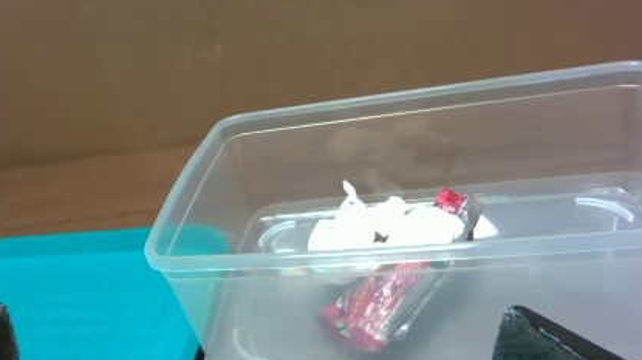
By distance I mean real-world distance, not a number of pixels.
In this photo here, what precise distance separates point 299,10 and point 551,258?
0.42 m

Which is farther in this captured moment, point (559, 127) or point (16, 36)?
point (16, 36)

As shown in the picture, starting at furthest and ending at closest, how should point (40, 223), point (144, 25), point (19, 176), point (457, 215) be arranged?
point (19, 176)
point (144, 25)
point (40, 223)
point (457, 215)

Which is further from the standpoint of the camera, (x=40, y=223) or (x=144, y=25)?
(x=144, y=25)

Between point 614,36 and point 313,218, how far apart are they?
398mm

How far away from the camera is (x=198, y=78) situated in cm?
60.6

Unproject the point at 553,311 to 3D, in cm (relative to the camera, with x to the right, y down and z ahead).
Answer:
(10.7, 6.1, 25.4)

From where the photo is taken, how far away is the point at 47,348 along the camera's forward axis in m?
0.36

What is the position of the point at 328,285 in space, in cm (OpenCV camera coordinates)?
(0.3, 5.2, 25.4)

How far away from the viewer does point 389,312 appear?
264 millimetres

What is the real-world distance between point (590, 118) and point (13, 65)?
64.1cm

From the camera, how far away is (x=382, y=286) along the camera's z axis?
25.2 centimetres

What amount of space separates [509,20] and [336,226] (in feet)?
1.16

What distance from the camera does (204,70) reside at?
60.1cm

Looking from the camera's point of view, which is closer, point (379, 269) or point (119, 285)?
point (379, 269)

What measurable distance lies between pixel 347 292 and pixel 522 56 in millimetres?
440

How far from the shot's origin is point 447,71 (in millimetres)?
600

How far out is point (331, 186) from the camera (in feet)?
1.43

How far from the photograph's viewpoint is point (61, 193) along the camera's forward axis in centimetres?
58.3

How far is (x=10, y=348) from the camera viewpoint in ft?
0.29

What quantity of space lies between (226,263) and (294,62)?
0.39m

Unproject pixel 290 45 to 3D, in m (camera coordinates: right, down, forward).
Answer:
(-0.037, -0.159, 0.584)

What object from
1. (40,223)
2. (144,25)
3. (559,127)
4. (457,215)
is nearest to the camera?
(457,215)
